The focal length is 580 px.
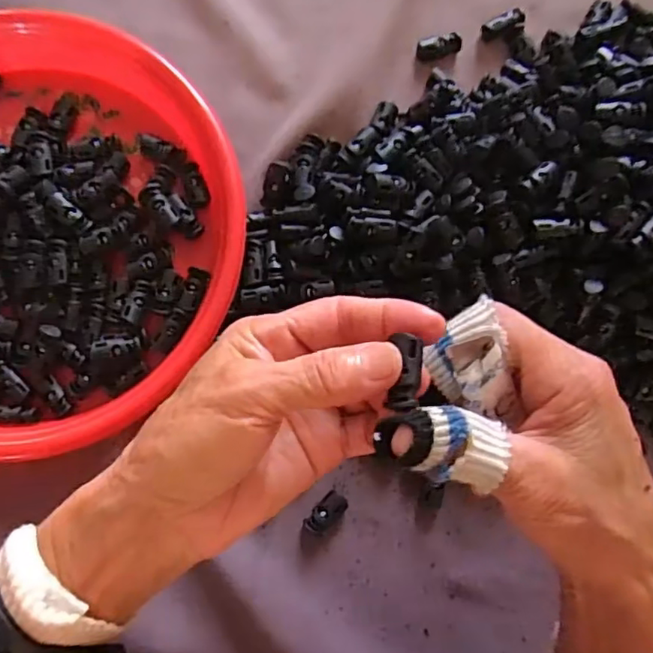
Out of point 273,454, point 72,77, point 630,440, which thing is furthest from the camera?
point 72,77

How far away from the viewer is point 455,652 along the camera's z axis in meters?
0.328

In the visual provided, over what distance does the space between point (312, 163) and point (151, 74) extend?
0.366ft

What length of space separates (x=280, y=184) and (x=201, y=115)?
61 millimetres

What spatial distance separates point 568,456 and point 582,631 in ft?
0.292

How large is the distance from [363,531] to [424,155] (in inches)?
8.69

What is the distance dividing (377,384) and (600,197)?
0.200 metres

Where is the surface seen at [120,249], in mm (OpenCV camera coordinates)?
(-123, -46, 338)

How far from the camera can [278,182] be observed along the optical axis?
343mm

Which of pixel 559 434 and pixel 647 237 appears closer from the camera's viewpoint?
pixel 559 434

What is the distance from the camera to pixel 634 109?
1.121 ft

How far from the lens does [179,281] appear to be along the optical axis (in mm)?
339

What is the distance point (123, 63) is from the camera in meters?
0.346

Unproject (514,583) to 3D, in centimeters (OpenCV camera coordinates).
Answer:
(10.7, 14.8, 33.3)

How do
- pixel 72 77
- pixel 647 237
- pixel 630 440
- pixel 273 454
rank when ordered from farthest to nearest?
pixel 72 77 > pixel 647 237 > pixel 273 454 > pixel 630 440

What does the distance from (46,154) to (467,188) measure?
0.803 ft

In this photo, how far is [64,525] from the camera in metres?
0.207

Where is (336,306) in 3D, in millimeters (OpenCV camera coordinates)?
(3, -8, 226)

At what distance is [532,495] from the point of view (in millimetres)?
196

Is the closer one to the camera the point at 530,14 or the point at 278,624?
the point at 278,624

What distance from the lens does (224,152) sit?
1.094ft

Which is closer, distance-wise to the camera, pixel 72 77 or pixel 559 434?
pixel 559 434

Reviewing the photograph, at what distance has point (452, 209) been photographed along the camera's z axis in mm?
330
